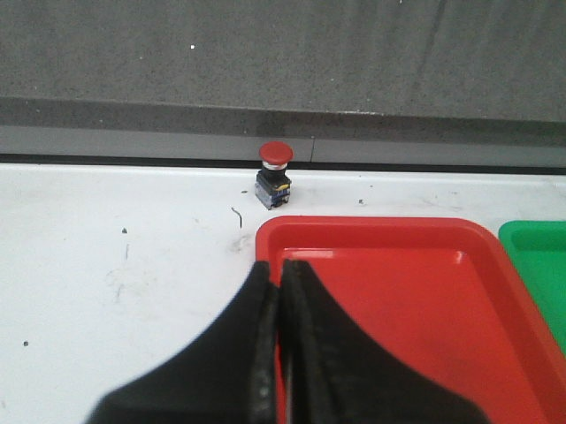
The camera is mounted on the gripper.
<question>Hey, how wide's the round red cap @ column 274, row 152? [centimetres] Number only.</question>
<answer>3.8</answer>
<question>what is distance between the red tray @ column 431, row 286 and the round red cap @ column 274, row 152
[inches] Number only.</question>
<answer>8.6</answer>
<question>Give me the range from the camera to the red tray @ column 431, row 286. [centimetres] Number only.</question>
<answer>45.2</answer>
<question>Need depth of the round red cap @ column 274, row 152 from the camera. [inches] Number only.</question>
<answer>19.0</answer>
